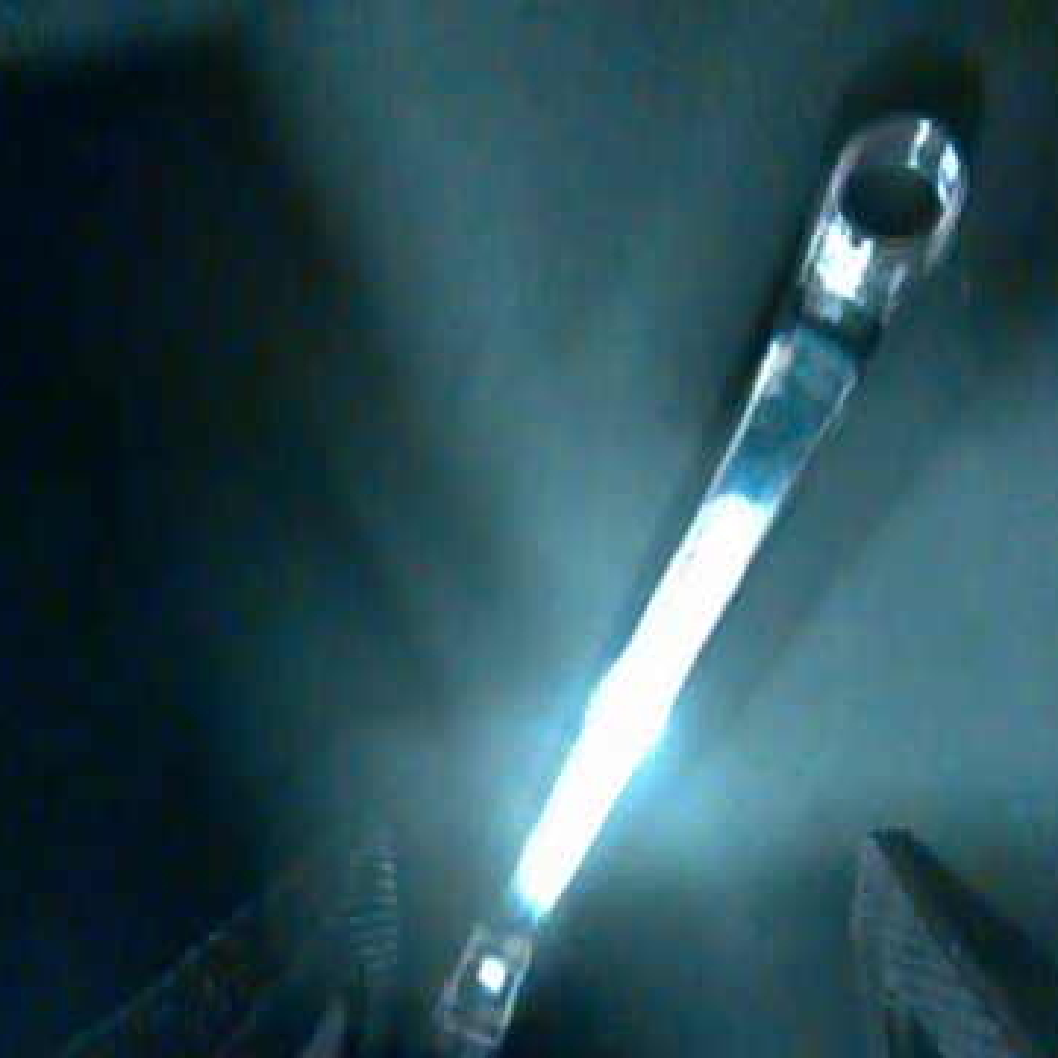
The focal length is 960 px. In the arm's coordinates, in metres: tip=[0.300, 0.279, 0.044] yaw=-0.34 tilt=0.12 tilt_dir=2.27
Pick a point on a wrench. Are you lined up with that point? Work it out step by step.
Wrench: at (718, 530)
Going straight down, the gripper lands at: (654, 671)
Error right in the image ≈ 0.008 m
Error up in the image ≈ 0.022 m
Image right, in the arm's axes = (cos(yaw), sin(yaw)) = (cos(-0.34), sin(-0.34)) = (0.943, -0.333)
Image up, in the arm's axes = (-sin(yaw), cos(yaw)) = (0.333, 0.943)
Move = error right × image right + error up × image up = 0.008 × (0.943, -0.333) + 0.022 × (0.333, 0.943) = (0.015, 0.018) m
New position = tip + move = (0.300, 0.279) + (0.015, 0.018) = (0.315, 0.297) m
Length of the move = √(0.015² + 0.018²) = 0.023 m
Lined up (within 0.02 m)? 0.023 ≥ 0.02, so no
